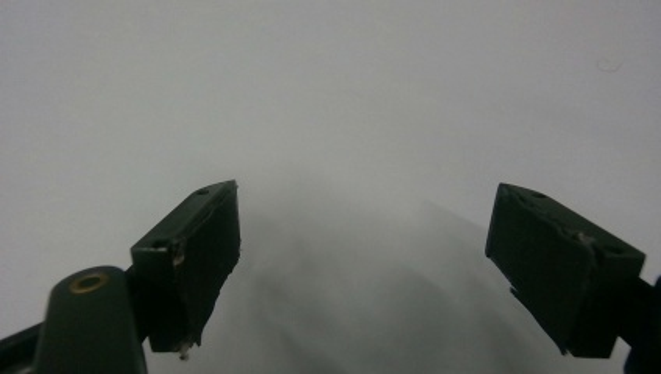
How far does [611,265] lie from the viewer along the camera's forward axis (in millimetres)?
63

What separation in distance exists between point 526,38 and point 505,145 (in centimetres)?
11.7

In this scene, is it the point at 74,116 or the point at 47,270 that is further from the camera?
the point at 74,116

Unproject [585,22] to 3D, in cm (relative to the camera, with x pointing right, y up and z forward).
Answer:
(19.7, 12.6, 25.9)

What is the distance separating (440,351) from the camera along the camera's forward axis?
11.5cm

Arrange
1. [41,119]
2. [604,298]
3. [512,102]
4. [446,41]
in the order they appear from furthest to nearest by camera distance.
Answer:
[446,41], [512,102], [41,119], [604,298]

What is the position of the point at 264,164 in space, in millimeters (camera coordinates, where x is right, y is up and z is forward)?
(-30, 10, 155)

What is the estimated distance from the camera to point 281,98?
181 mm

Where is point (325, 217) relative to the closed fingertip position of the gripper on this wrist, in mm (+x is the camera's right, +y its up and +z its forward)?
(-11, -6, 29)

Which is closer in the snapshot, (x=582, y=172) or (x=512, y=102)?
(x=582, y=172)

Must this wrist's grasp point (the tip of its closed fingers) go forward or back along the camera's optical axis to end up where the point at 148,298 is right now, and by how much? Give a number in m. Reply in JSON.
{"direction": "back", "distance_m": 0.048}

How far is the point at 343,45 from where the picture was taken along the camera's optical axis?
214 millimetres

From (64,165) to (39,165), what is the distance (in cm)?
1.0

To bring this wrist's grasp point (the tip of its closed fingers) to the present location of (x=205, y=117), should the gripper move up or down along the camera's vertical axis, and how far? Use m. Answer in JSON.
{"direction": "up", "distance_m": 0.041}

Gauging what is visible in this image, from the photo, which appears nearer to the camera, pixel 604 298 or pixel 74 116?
pixel 604 298

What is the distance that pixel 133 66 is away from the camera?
188 millimetres

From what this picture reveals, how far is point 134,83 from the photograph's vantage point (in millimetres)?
180

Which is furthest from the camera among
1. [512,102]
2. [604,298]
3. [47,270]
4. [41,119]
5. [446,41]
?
[446,41]

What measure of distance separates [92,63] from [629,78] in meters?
0.328

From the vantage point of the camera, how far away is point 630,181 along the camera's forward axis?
16.7 cm

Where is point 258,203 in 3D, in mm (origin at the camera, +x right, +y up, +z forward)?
(-30, -7, 143)

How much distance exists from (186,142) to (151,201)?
0.034m

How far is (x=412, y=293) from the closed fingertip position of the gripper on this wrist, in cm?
4.2

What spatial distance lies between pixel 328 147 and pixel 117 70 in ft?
0.411

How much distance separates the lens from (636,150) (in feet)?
0.590

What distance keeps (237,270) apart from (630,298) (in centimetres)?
11.1

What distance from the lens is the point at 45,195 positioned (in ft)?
0.451
